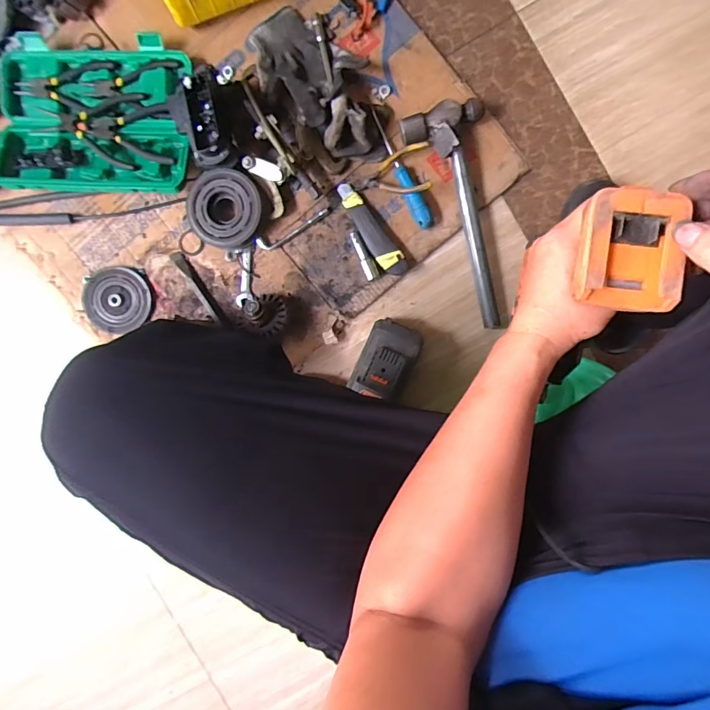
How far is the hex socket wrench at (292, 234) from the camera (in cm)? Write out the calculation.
Edge pixels: (256, 245), (332, 211)
Physical span across the line of sight ≈ 12.6 cm
Apparent span = sqrt((332 - 256)^2 + (245 - 211)^2) = 83 px
Focal length ≈ 440 px
Distance from the camera = focal length * physical span / apparent span = 440 * 12.6 / 83 = 66.8 cm
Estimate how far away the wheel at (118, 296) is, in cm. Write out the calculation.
Edge pixels: (81, 299), (155, 299)
Physical span across the line of sight ≈ 11.5 cm
Apparent span = 155 - 81 = 74 px
Distance from the camera = focal length * physical span / apparent span = 440 * 11.5 / 74 = 68.4 cm
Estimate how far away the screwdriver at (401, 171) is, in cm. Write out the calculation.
Edge pixels: (371, 110), (430, 228)
Physical span across the line of sight ≈ 19.4 cm
Apparent span = sqrt((430 - 371)^2 + (228 - 110)^2) = 132 px
Distance from the camera = focal length * physical span / apparent span = 440 * 19.4 / 132 = 64.7 cm
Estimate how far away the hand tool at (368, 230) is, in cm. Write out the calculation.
Edge pixels: (342, 184), (401, 275)
Physical span across the line of sight ≈ 16.3 cm
Apparent span = sqrt((401 - 342)^2 + (275 - 184)^2) = 108 px
Distance from the camera = focal length * physical span / apparent span = 440 * 16.3 / 108 = 66.4 cm
